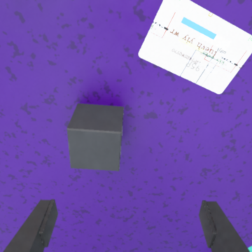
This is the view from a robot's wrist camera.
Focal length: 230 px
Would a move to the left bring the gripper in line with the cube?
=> Yep.
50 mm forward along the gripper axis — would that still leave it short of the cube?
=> Yep.
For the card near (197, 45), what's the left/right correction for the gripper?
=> About 56 mm right.
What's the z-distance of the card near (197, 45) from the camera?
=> Roughly 191 mm.
